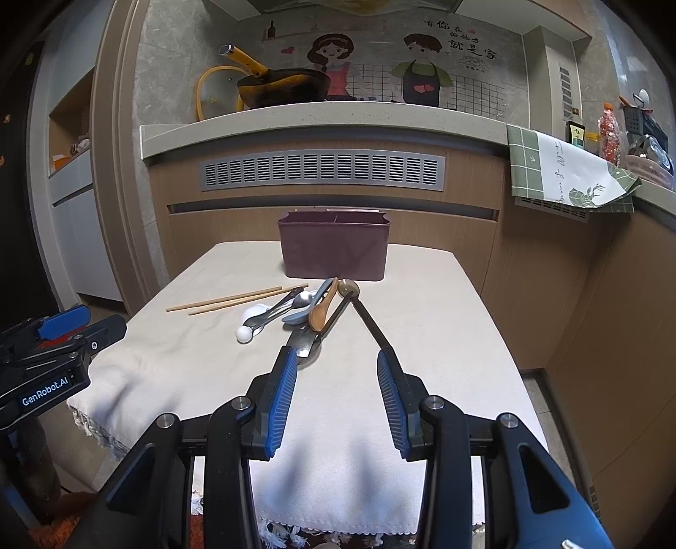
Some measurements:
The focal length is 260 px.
Looking at this photo, what's the depth of the dark long-handled ladle at pixel (368,323) in metres? A rough figure will do. Answer in JSON.
Answer: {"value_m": 0.34}
Which is nearest the camera out of the wooden spoon at pixel (323,313) and pixel (203,452)? Answer in JSON.
Answer: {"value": "pixel (203,452)"}
how far away is the flat metal spatula at pixel (302,344) from the camera in this shot
[metres] A rough figure will do. Answer in JSON.
Answer: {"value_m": 0.31}
Pixel (372,73) closer than 0.4 metres to the lens? Answer in JSON.
Answer: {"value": false}
How far from the camera would you say pixel (513,269) is in metres? A rough figure will do. Answer in JSON.
Answer: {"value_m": 0.57}
Report the point-to-point distance between the dark long-handled ladle at pixel (368,323) and the wooden spoon at pixel (323,313). [metres] A rough figure will do. Answer in JSON.
Answer: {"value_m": 0.06}
